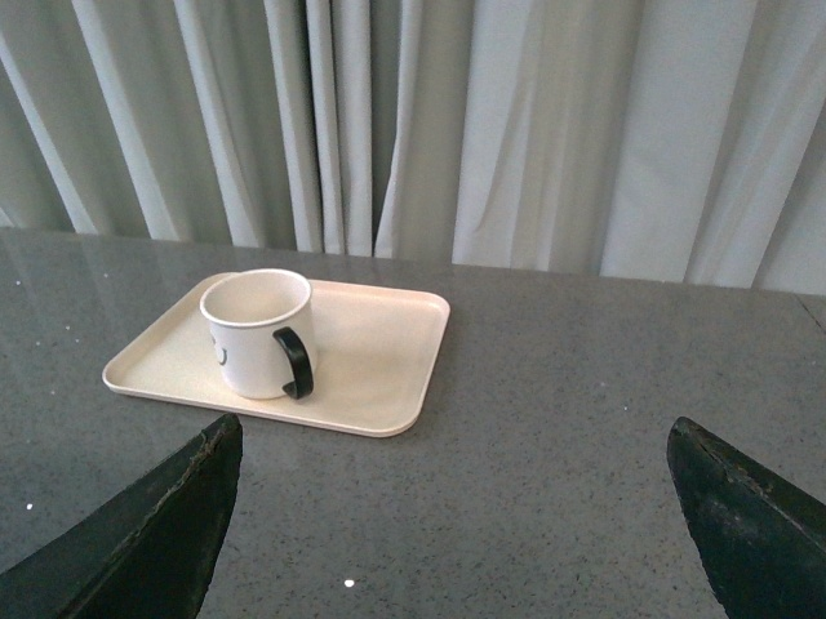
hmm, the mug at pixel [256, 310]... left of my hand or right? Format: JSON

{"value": "left"}

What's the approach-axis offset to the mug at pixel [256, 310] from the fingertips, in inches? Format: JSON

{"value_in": 14.1}

